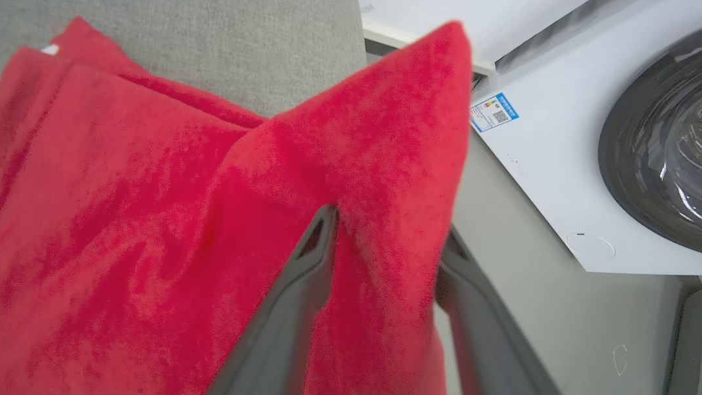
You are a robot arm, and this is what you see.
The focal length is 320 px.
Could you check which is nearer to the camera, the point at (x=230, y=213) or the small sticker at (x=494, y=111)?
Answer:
The point at (x=230, y=213).
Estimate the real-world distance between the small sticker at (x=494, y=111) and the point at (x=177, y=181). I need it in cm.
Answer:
Around 63.7 centimeters.
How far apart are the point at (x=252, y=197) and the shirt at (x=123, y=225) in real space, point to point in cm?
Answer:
Around 5.8 centimeters.
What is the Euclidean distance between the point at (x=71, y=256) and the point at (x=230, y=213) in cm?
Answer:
Around 6.5 centimeters.
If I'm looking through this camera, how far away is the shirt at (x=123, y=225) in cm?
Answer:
Around 14.8 centimeters.
